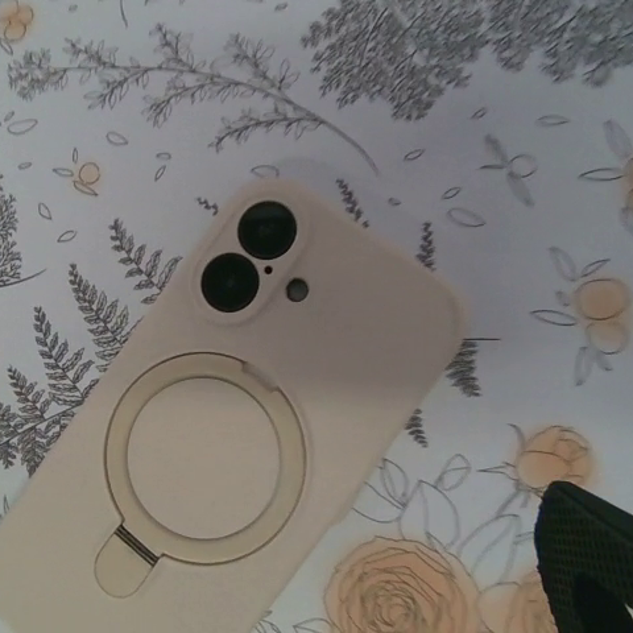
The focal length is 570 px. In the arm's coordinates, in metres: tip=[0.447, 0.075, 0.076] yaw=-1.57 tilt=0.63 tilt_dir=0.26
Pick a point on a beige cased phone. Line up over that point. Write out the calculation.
Beige cased phone: pixel (240, 422)
Where the gripper would land: (304, 482)
Error right in the image ≈ -0.017 m
Error up in the image ≈ 0.016 m
Image right, in the arm's axes = (cos(yaw), sin(yaw)) = (cos(-1.57), sin(-1.57)) = (0.001, -1.000)
Image up, in the arm's axes = (-sin(yaw), cos(yaw)) = (1.000, 0.001)
Move = error right × image right + error up × image up = -0.017 × (0.001, -1.000) + 0.016 × (1.000, 0.001) = (0.016, 0.017) m
New position = tip + move = (0.447, 0.075) + (0.016, 0.017) = (0.463, 0.092) m
Distance to move = √(0.016² + 0.017²) = 0.023 m
Lined up before moving (within 0.02 m)? 0.023 ≥ 0.02, so no
